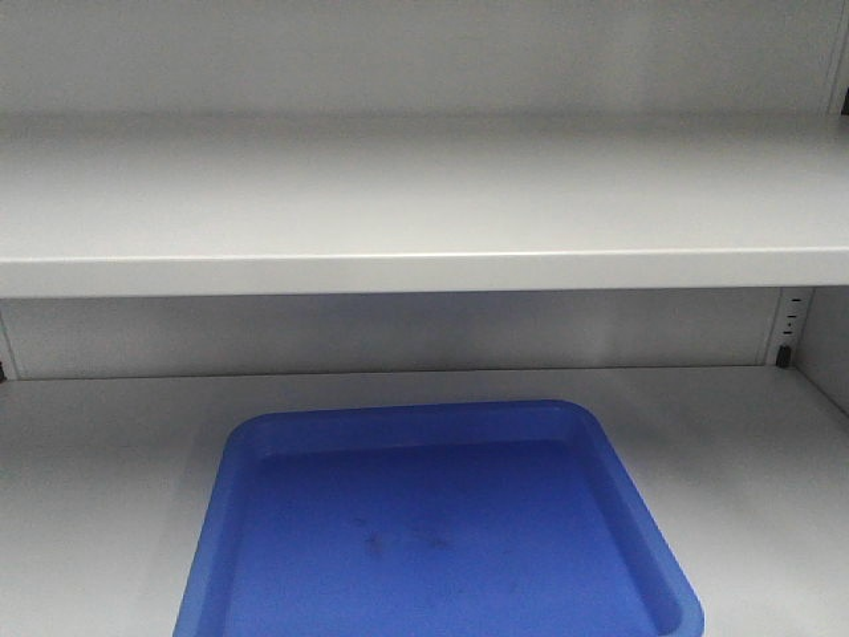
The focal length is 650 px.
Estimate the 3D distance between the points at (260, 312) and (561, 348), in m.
0.336
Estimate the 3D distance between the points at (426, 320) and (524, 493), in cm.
23.8
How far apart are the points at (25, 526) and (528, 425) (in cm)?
42.8
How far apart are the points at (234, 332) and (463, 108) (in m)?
0.338
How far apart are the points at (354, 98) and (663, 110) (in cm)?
29.9
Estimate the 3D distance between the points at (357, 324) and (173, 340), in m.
0.203
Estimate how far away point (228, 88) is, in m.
0.608
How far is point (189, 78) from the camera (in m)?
0.603
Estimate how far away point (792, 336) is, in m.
0.727
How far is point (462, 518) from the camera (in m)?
0.528
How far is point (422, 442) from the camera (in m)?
0.606
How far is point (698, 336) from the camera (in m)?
0.744
